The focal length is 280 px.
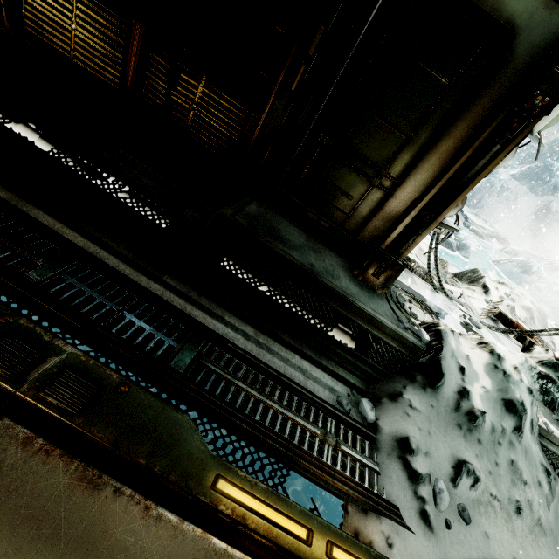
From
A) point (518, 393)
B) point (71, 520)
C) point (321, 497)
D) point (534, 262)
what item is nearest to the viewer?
point (71, 520)

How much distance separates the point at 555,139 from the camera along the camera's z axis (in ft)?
163

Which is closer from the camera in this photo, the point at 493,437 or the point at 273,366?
the point at 273,366

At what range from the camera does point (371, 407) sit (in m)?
2.47

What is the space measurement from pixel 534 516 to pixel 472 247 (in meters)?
17.5

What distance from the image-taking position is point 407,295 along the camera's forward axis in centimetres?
360

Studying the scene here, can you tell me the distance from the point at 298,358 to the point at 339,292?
792 millimetres

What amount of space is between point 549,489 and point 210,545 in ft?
10.7

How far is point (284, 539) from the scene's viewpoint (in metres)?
1.51

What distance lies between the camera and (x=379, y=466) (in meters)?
2.14

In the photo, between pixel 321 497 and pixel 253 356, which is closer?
pixel 253 356

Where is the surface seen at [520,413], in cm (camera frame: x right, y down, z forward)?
(234, 130, 272)

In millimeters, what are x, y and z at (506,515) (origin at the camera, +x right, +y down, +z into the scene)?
(1845, 1923, 2275)

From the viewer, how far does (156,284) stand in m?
2.34

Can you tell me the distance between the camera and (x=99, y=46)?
315 centimetres

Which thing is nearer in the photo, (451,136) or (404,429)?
(404,429)

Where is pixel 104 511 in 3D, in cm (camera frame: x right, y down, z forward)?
(-81, 107, 129)

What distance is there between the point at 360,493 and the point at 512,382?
2.14m

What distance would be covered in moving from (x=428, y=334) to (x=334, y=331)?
1.51 metres

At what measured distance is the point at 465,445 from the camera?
2432 millimetres

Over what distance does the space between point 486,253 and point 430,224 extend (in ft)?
64.1

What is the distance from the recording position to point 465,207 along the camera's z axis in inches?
1401

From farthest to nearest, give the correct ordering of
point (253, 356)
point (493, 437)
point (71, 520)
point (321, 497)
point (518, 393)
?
1. point (321, 497)
2. point (518, 393)
3. point (493, 437)
4. point (253, 356)
5. point (71, 520)
